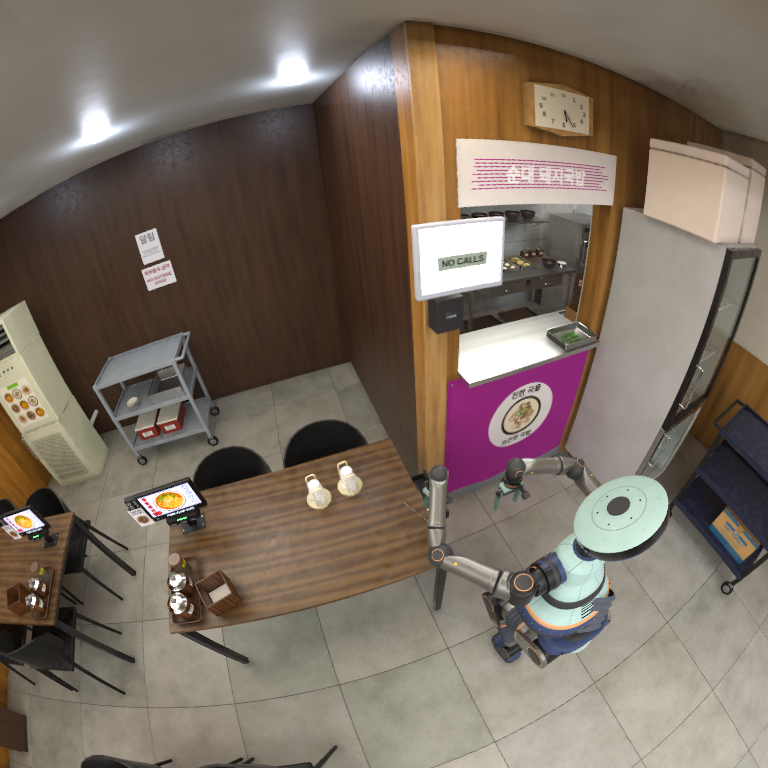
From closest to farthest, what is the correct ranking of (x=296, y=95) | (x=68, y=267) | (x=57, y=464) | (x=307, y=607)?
(x=307, y=607) → (x=296, y=95) → (x=68, y=267) → (x=57, y=464)

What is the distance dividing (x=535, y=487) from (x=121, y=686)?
3.066 meters

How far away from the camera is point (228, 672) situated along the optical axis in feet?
4.583

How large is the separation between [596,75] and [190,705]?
3717 mm

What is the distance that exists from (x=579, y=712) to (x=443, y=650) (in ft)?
2.759

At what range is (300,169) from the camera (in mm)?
2473

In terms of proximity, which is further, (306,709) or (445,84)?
(306,709)

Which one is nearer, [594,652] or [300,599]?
[300,599]

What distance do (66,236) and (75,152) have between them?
1.216 meters

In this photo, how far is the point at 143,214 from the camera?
7.210 ft

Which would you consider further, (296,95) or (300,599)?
(296,95)

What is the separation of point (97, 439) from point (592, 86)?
14.717ft

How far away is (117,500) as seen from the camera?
237.1cm

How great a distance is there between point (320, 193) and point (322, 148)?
1.394 feet

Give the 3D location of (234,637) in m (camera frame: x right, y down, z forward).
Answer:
(-0.859, 1.456, 1.575)

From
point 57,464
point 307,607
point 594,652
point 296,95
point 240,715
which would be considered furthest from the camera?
point 57,464

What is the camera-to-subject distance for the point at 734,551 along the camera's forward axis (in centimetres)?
128.1

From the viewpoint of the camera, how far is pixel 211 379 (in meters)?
3.247

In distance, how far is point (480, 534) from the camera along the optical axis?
6.705 feet

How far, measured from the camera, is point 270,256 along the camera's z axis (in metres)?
2.810

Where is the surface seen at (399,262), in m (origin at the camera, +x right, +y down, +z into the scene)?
(0.067, -0.524, 1.485)

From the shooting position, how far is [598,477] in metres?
2.097

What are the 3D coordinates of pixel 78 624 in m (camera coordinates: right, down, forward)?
(-2.152, 1.695, 1.449)
